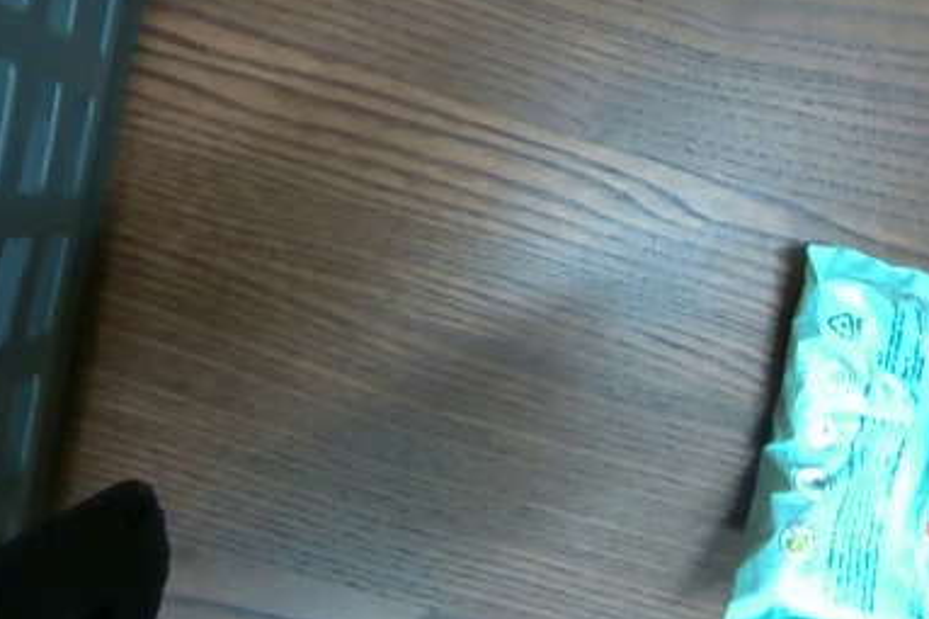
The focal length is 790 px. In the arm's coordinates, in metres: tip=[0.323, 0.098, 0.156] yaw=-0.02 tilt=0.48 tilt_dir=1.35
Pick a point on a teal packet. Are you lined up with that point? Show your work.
Teal packet: pixel (908, 360)
Where the gripper would land: (511, 356)
Gap right in the picture ≈ 0.125 m
Gap up in the picture ≈ 0.002 m
Picture right, in the arm's axes = (cos(yaw), sin(yaw)) = (cos(-0.02), sin(-0.02)) = (1.000, -0.020)
Picture up, in the arm's axes = (-sin(yaw), cos(yaw)) = (0.020, 1.000)
Move = gap right × picture right + gap up × picture up = 0.125 × (1.000, -0.020) + 0.002 × (0.020, 1.000) = (0.125, -0.001) m
Target = tip + move = (0.323, 0.098) + (0.125, -0.001) = (0.448, 0.097) m
Length of the move = √(0.125² + (-0.001)²) = 0.125 m
Lined up (within 0.02 m)? 0.125 ≥ 0.02, so no
